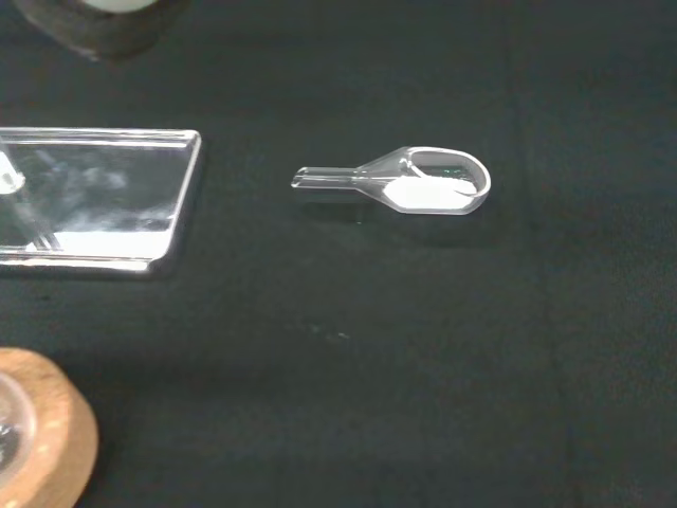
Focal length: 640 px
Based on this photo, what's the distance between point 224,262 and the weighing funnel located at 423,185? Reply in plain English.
Just about 4 inches.
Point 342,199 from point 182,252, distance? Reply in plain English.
Estimated: 4 inches.
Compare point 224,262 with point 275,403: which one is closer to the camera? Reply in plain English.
The nearer one is point 275,403.
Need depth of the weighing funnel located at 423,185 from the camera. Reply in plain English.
The weighing funnel located at 423,185 sits about 13 inches away.
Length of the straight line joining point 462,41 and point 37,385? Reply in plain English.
Around 13 inches.
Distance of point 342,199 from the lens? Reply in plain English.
Roughly 14 inches from the viewpoint.
